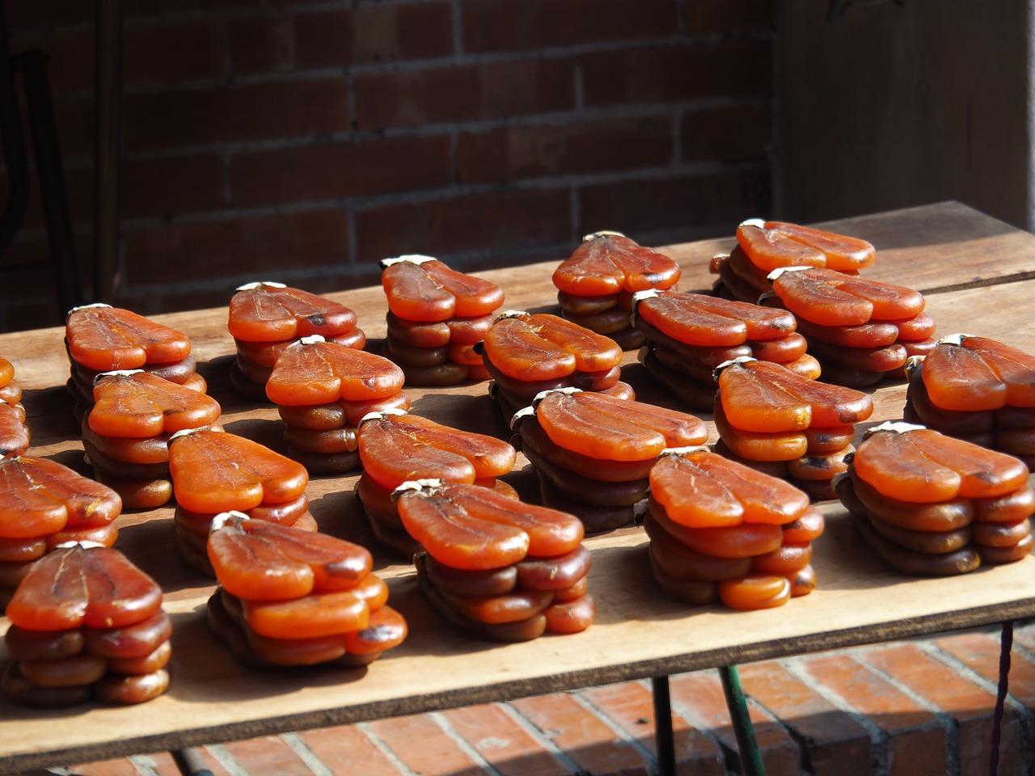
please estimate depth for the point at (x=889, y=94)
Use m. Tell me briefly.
Looks like 1.76 m.

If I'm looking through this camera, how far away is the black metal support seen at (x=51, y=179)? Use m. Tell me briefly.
It's 1.61 m away.

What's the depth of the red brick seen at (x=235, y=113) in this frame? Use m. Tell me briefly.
It's about 1.79 m away.

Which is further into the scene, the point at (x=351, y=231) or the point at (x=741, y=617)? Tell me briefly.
That would be the point at (x=351, y=231).

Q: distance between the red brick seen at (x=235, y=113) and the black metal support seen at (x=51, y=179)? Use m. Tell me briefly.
It comes to 0.24 m.

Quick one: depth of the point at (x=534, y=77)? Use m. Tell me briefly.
That's 1.84 m.

